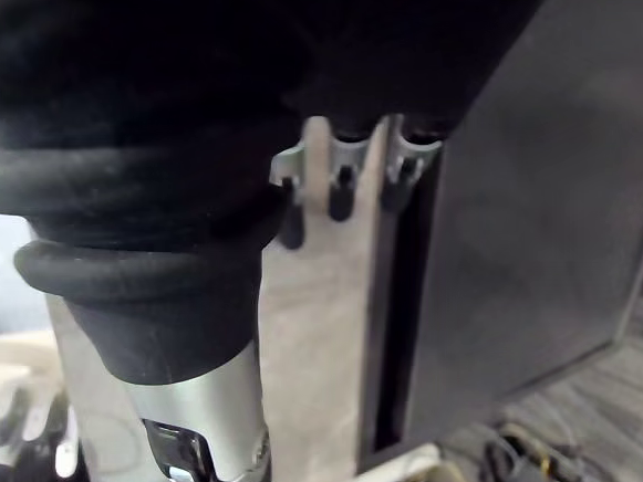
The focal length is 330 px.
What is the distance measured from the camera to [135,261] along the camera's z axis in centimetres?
5.7

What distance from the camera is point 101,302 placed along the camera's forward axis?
0.197ft

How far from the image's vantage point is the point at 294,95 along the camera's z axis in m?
0.062

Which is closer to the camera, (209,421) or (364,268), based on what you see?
(209,421)

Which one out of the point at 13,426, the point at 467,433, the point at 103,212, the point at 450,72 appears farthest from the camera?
the point at 467,433

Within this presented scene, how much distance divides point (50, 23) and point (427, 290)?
229 millimetres

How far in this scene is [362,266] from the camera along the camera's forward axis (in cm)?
19.7

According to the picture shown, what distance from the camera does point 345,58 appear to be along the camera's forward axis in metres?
0.062

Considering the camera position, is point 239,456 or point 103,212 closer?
point 103,212

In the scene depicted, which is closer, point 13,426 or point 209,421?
point 209,421

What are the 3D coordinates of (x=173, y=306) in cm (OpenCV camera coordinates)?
(-2.9, 1.3, 6.3)

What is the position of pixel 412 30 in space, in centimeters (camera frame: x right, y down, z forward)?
(1.6, -3.6, 5.9)

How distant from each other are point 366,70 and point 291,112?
17 mm

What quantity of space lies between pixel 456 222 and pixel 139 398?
0.683 ft

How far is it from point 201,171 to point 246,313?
0.035m

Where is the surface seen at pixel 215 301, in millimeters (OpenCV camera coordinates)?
(-22, 12, 67)

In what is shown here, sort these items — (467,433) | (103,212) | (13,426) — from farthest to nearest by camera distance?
1. (467,433)
2. (13,426)
3. (103,212)

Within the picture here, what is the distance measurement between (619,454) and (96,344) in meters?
0.722

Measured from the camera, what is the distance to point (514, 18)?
0.064m

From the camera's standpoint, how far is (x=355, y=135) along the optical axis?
0.126 meters

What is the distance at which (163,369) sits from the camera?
2.69 inches

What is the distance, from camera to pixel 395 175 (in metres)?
0.144

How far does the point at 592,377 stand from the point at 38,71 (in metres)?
0.701
